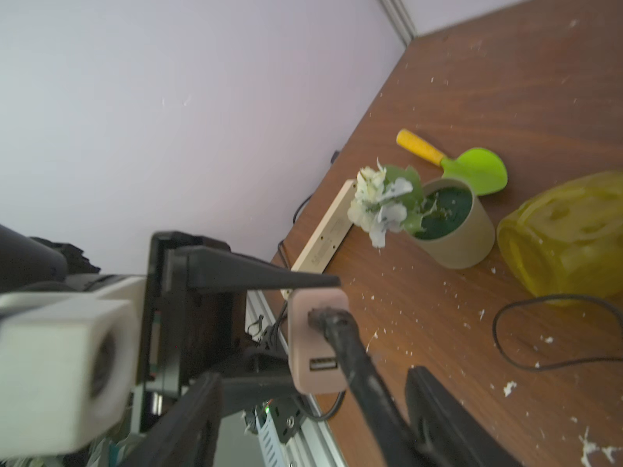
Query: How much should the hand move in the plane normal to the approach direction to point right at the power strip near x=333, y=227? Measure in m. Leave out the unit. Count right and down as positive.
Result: (+0.048, +0.117)
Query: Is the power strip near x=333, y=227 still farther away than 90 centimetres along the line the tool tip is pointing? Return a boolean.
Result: false
